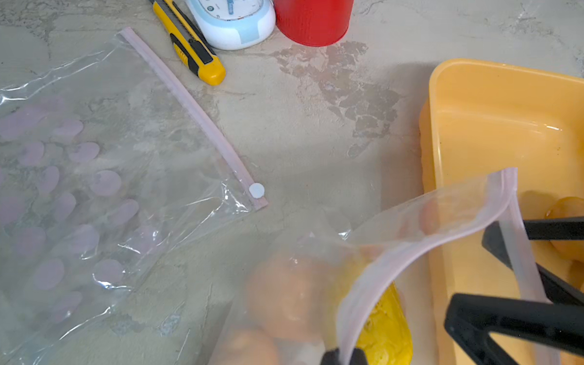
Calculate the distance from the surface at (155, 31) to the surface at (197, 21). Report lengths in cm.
6.2 cm
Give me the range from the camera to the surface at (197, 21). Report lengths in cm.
41.6 cm
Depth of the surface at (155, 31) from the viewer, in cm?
44.0 cm
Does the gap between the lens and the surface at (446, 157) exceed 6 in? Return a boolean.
true
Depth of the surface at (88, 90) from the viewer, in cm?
39.9 cm
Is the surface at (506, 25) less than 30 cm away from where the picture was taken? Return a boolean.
false
